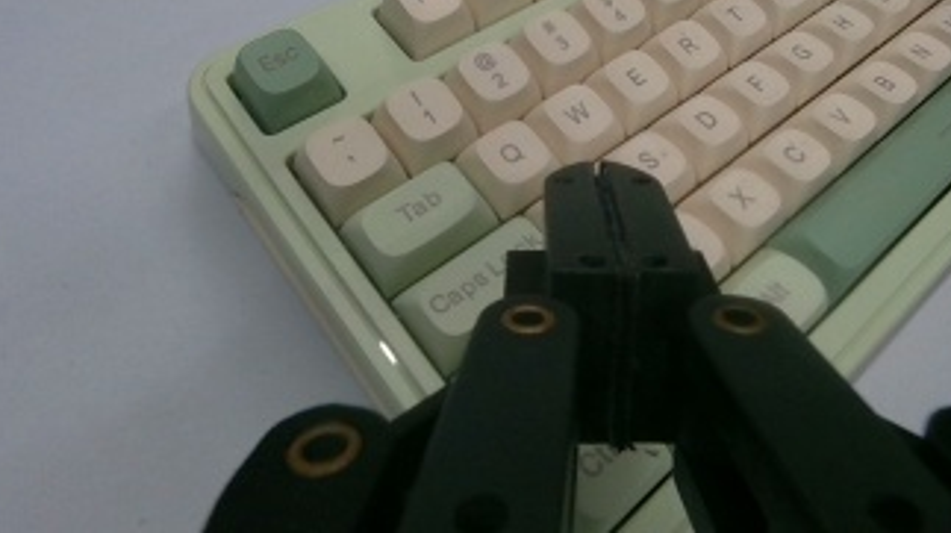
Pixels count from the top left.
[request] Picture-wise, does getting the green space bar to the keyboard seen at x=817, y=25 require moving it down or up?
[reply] up
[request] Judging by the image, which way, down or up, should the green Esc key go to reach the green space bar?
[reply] down
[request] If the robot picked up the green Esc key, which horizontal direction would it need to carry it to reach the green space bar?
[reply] right
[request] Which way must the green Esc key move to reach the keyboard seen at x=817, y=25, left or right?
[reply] right
